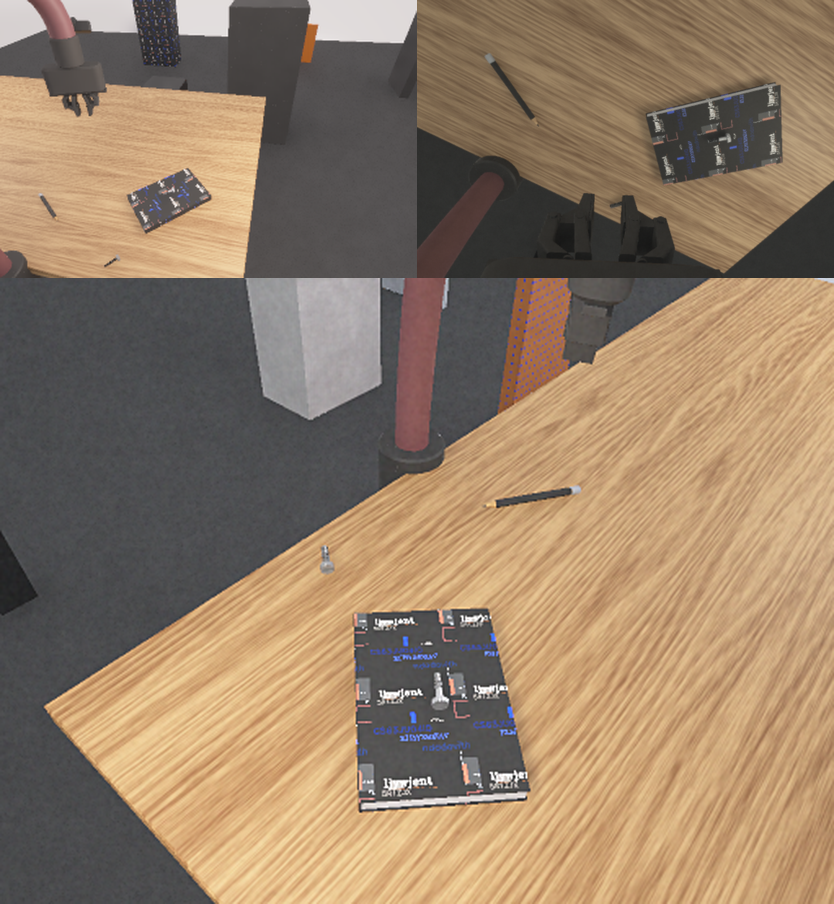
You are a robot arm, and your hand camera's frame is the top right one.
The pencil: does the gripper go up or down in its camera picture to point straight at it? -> Up
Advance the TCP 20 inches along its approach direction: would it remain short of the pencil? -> No
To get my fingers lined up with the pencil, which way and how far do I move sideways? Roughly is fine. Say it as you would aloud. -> Six inches left
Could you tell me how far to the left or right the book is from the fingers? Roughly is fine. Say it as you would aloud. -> Six inches right
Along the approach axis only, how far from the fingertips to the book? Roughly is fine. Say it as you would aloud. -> Ten inches
